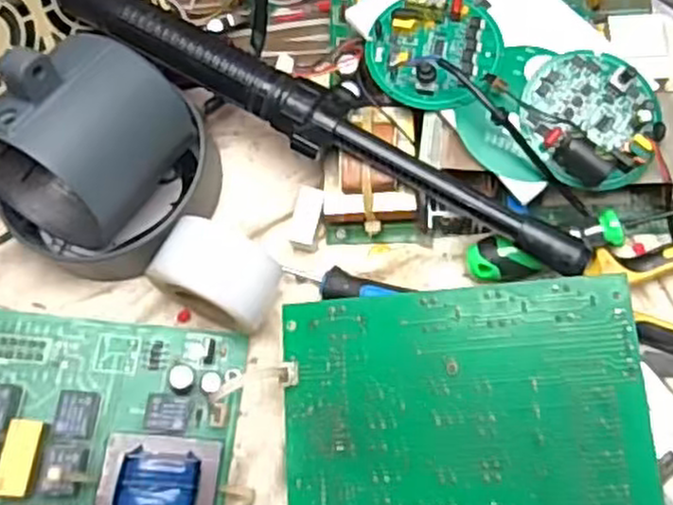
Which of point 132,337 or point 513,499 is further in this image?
point 132,337

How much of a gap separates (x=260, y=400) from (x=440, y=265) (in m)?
0.11

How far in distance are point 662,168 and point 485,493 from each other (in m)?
0.17

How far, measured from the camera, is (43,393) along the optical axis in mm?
372

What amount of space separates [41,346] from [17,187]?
0.263 ft

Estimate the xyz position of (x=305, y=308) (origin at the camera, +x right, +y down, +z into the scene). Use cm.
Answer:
(-1.3, 2.4, 36.5)

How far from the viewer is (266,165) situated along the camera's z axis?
0.42m

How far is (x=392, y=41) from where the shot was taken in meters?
0.38

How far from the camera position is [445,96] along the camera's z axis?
37.0 centimetres

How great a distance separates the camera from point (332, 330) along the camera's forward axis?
14.18 inches

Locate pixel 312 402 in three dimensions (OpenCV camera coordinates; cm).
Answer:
(-0.9, 6.5, 35.9)

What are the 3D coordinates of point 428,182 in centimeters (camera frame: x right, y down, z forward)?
(4.6, -3.6, 36.0)

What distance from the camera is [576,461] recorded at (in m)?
0.32

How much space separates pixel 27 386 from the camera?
37.1cm

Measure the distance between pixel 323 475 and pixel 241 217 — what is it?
5.42 inches

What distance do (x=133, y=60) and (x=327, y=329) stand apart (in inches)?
6.24

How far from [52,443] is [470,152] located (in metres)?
0.23

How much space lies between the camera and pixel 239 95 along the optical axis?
371mm

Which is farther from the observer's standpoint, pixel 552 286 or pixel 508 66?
pixel 508 66

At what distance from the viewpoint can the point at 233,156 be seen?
16.80 inches
